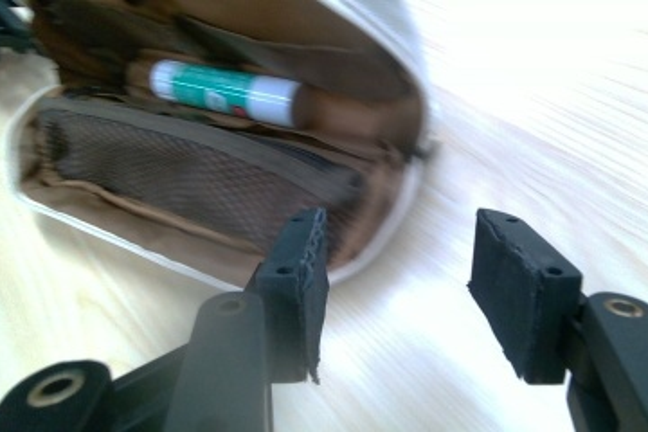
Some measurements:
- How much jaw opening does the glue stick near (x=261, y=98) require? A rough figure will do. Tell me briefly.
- Approximately 2 cm.
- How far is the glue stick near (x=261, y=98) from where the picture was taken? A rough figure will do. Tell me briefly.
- The glue stick near (x=261, y=98) sits about 21 cm away.
